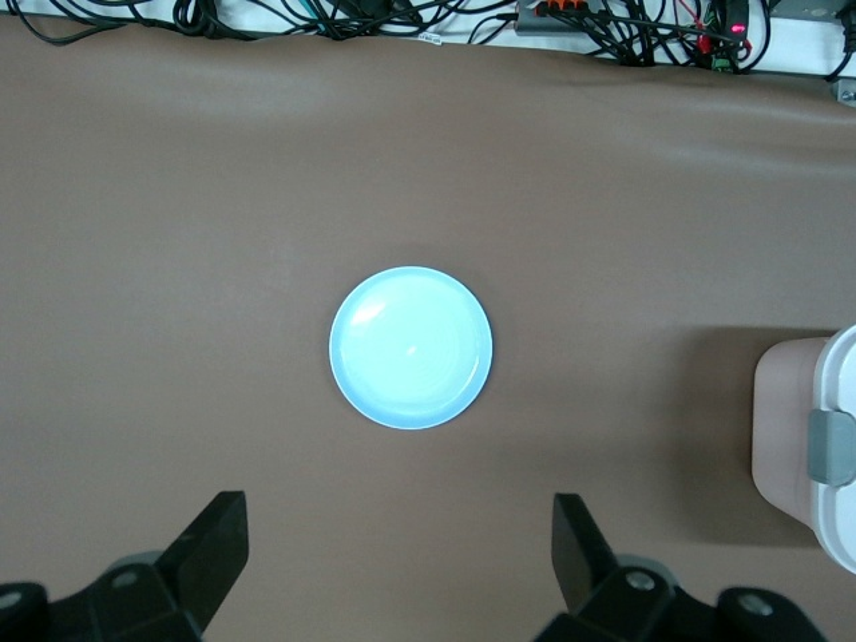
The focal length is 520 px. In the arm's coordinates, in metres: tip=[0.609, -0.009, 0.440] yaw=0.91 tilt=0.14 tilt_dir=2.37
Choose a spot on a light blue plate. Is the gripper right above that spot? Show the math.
Light blue plate: at (411, 344)
Going straight down, the gripper lands at: (419, 401)
Gap right in the picture ~ -0.007 m
Gap up in the picture ~ 0.066 m
Picture right, in the arm's axes = (cos(yaw), sin(yaw)) = (cos(0.91), sin(0.91)) = (0.614, 0.790)
Picture up, in the arm's axes = (-sin(yaw), cos(yaw)) = (-0.790, 0.614)
Move = gap right * picture right + gap up * picture up = -0.007 * (0.614, 0.790) + 0.066 * (-0.790, 0.614) = (-0.056, 0.035) m
Goal = tip + move = (0.609, -0.009) + (-0.056, 0.035) = (0.553, 0.026) m
Length of the move = sqrt((-0.056)**2 + 0.035**2) = 0.066 m
Lined up (within 0.02 m)? 0.066 >= 0.02, so no
